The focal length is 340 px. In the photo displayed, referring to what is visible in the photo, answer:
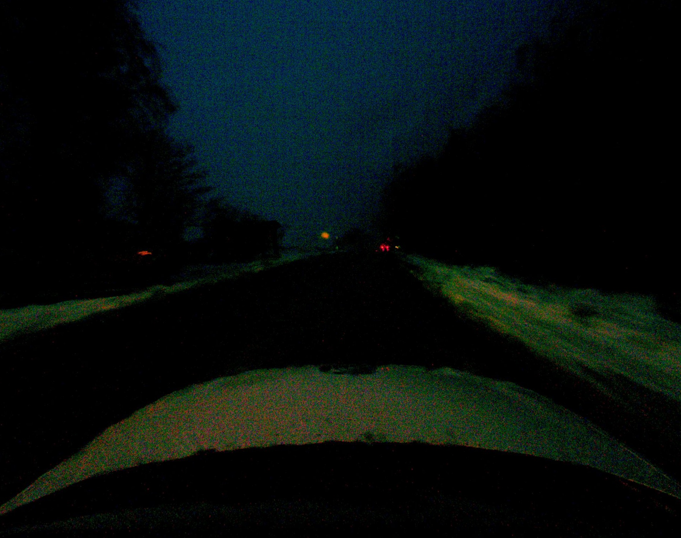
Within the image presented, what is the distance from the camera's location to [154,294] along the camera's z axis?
9077 millimetres

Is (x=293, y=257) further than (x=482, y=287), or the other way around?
(x=293, y=257)

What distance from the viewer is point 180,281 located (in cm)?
1187

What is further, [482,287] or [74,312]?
[482,287]

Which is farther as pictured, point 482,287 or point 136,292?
point 136,292

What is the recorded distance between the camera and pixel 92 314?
684cm

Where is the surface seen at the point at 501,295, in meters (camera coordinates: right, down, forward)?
(3.64, 0.57, 7.73)

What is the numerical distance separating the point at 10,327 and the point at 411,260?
1759 centimetres

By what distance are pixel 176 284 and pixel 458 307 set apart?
29.1ft

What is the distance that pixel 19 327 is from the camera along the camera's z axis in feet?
19.5

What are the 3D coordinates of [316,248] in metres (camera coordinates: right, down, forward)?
(-3.16, -2.80, 44.97)

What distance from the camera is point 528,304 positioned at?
260 inches

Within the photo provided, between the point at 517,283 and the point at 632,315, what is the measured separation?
402 centimetres

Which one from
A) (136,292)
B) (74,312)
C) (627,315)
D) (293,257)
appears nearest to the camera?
(627,315)

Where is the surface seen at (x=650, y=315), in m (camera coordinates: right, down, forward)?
(4.58, 0.66, 5.07)

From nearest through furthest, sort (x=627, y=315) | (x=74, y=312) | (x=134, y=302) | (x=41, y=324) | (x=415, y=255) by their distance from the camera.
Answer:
1. (x=627, y=315)
2. (x=41, y=324)
3. (x=74, y=312)
4. (x=134, y=302)
5. (x=415, y=255)

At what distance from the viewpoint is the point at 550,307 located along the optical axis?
6079 mm

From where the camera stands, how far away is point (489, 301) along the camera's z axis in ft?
23.0

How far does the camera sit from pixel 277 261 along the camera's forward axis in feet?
73.2

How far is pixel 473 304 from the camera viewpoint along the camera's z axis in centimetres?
644

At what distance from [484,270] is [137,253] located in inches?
463

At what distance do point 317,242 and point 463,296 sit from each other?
38156 millimetres

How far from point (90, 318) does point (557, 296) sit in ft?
29.4
